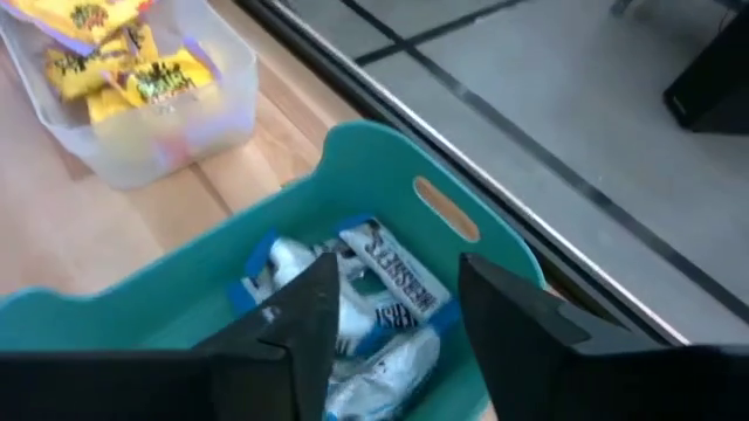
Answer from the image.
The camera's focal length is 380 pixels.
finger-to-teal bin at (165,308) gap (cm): 15
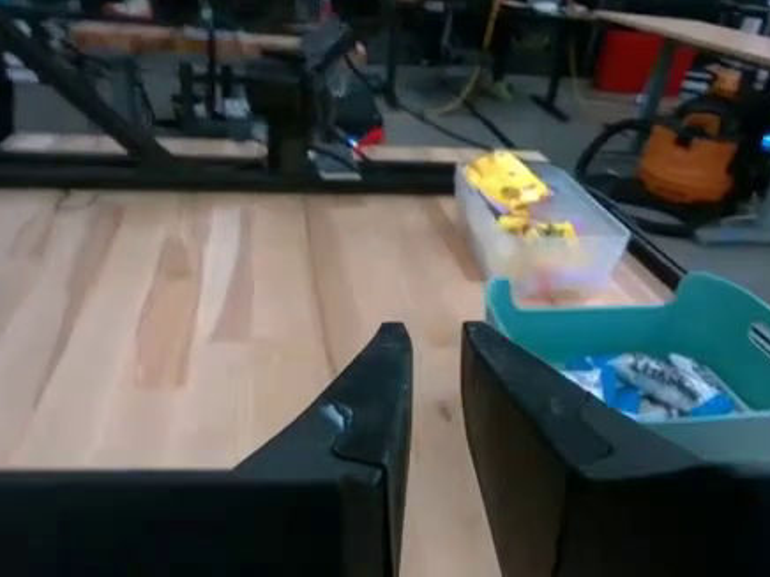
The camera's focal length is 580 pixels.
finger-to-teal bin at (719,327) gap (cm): 40
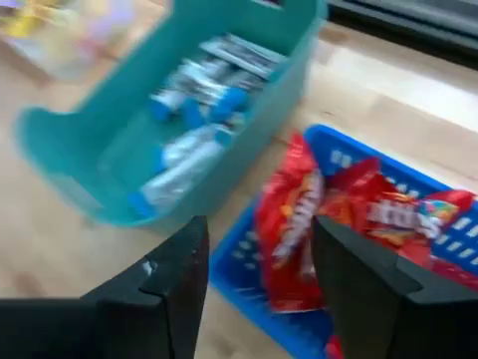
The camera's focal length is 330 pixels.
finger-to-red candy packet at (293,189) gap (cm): 7
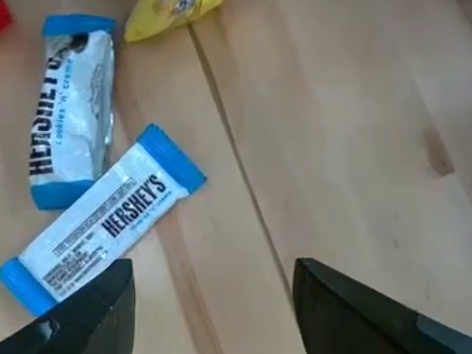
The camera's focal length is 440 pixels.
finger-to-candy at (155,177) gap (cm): 8
